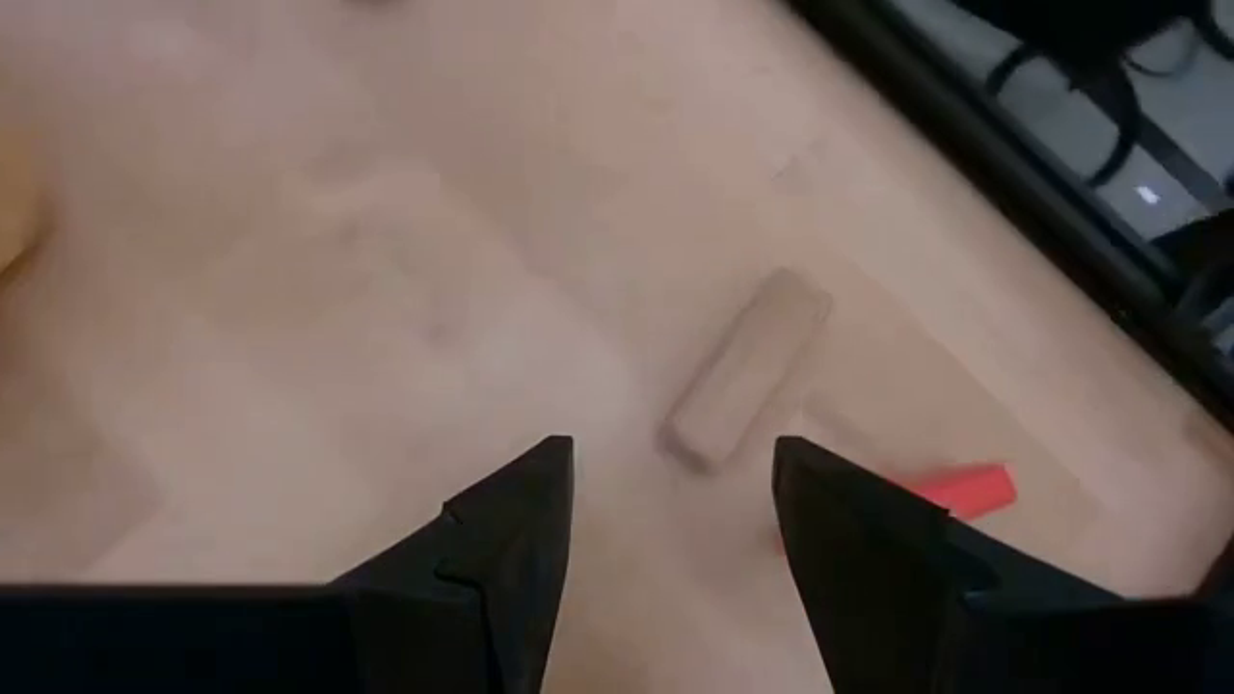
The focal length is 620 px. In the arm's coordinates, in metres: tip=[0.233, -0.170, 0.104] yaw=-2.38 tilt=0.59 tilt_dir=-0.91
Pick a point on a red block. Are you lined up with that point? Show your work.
Red block: pixel (957, 490)
Going straight down, the gripper lands at: (628, 475)
Gap right in the picture ≈ 0.108 m
Gap up in the picture ≈ -0.005 m
Picture right, in the arm's axes = (cos(yaw), sin(yaw)) = (cos(-2.38), sin(-2.38)) = (-0.724, -0.690)
Picture up, in the arm's axes = (-sin(yaw), cos(yaw)) = (0.690, -0.724)
Move = gap right × picture right + gap up × picture up = 0.108 × (-0.724, -0.690) + (-0.005) × (0.690, -0.724) = (-0.082, -0.071) m
Goal = tip + move = (0.233, -0.170) + (-0.082, -0.071) = (0.151, -0.241) m
Distance to move = √((-0.082)² + (-0.071)²) = 0.108 m
Lined up (within 0.02 m)? 0.108 ≥ 0.02, so no
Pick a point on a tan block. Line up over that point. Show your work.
Tan block: pixel (749, 367)
Going straight down, the gripper lands at: (628, 475)
Gap right in the picture ≈ 0.043 m
Gap up in the picture ≈ 0.038 m
Picture right, in the arm's axes = (cos(yaw), sin(yaw)) = (cos(-2.38), sin(-2.38)) = (-0.724, -0.690)
Picture up, in the arm's axes = (-sin(yaw), cos(yaw)) = (0.690, -0.724)
Move = gap right × picture right + gap up × picture up = 0.043 × (-0.724, -0.690) + 0.038 × (0.690, -0.724) = (-0.005, -0.057) m
Goal = tip + move = (0.233, -0.170) + (-0.005, -0.057) = (0.228, -0.227) m
Distance to move = √((-0.005)² + (-0.057)²) = 0.057 m
Lined up before moving (within 0.02 m)? 0.057 ≥ 0.02, so no
